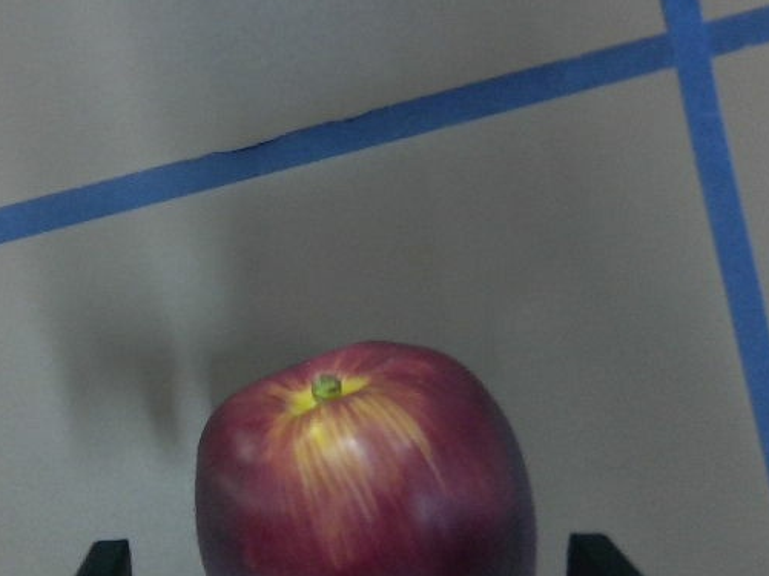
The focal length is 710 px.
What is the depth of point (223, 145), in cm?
20.0
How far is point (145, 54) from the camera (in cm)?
19.8
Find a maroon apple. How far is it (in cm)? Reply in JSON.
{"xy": [366, 513], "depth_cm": 15.8}
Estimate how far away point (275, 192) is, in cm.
20.0
